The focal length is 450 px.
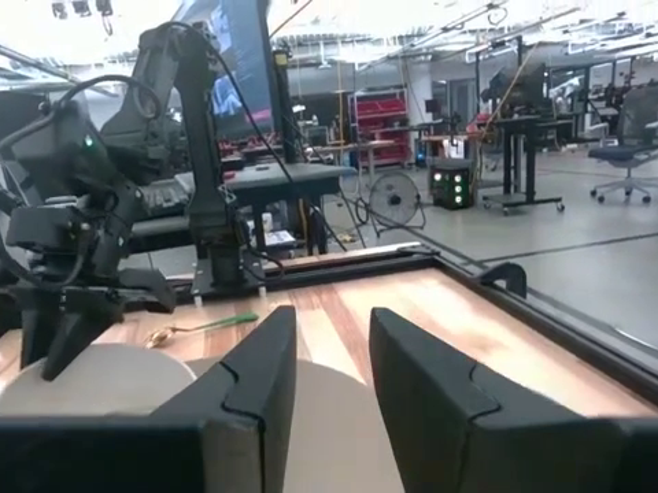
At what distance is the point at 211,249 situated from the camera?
73.4 cm

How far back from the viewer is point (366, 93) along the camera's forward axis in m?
5.14

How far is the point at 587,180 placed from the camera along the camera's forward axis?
5.27 m

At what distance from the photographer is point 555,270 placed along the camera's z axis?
297.7cm

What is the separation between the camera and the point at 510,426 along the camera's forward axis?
0.176 ft

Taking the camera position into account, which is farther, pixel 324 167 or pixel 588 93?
pixel 588 93

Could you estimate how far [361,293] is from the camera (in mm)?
720

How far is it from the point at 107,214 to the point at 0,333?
0.43 metres

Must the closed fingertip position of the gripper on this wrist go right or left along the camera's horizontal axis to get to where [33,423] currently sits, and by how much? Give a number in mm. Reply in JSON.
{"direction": "left", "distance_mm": 25}

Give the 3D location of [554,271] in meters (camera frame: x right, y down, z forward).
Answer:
(1.431, 0.162, 2.950)

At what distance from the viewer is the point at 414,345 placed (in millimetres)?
84

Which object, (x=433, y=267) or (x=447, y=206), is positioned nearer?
(x=433, y=267)

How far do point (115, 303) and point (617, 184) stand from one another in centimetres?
556.0

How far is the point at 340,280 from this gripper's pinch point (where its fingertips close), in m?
0.67

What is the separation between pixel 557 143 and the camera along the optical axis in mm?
5539

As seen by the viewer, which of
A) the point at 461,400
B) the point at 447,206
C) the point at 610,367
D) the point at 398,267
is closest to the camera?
the point at 461,400

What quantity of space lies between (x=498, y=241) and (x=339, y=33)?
291.6 cm

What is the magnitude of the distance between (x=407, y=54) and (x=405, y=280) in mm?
5059

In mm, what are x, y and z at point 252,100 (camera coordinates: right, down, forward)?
(-185, -352, 1058)

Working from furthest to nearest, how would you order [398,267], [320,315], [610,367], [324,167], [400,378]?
[324,167], [398,267], [320,315], [610,367], [400,378]

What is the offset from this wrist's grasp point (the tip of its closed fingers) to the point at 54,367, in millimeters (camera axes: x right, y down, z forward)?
(-233, 83, 244)

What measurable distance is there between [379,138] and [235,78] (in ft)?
13.96

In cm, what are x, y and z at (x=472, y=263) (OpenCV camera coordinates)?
(100.1, 12.1, 322.0)

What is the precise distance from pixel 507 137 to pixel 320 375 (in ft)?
14.64

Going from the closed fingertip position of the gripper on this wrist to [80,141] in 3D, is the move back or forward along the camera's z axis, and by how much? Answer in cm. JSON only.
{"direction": "forward", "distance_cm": 26.3}

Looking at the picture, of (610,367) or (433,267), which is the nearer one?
(610,367)

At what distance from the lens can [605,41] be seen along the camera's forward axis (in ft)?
16.76
